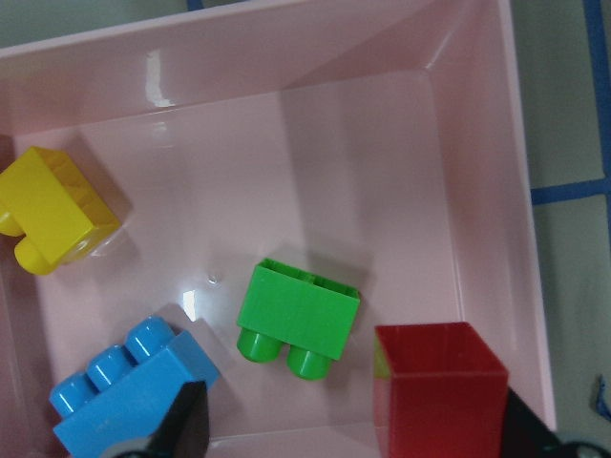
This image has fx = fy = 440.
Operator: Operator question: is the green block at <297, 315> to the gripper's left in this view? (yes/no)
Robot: Yes.
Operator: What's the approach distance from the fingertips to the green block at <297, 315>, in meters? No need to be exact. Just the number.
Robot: 0.10
